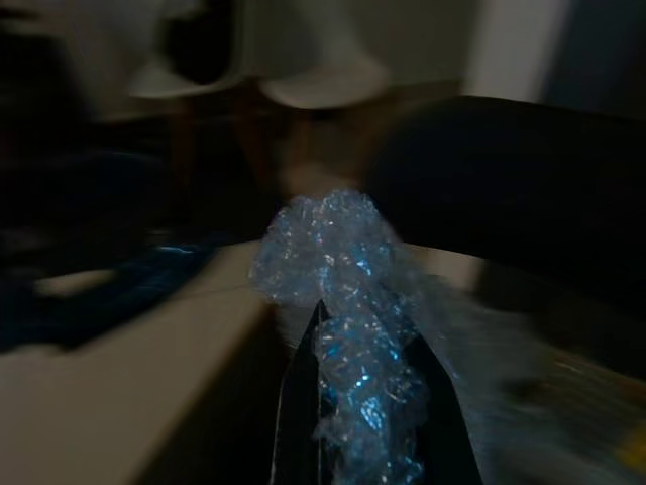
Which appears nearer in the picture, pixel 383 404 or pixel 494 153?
pixel 383 404

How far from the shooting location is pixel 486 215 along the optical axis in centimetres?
43.8

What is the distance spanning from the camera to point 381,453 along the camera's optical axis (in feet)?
0.214

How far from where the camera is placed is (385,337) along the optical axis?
0.079 meters

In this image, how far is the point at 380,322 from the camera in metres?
0.083

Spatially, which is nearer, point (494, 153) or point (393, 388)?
point (393, 388)

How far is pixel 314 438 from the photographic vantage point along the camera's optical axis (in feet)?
0.221

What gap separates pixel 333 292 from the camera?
0.094 meters

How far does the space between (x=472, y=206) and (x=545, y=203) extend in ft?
0.226

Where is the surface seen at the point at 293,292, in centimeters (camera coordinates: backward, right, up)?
(-10.6, -0.8, -1.4)

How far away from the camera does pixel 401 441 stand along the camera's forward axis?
0.066m

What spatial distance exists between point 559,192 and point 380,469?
414mm

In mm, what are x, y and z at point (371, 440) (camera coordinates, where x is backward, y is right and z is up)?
(-66, 8, -32)

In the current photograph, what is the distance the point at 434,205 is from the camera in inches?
17.88

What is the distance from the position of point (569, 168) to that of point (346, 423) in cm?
41.5

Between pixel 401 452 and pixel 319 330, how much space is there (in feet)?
0.088

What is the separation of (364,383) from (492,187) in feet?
1.320

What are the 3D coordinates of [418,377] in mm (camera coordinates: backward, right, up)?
(-72, 16, -24)

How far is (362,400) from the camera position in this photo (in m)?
0.070
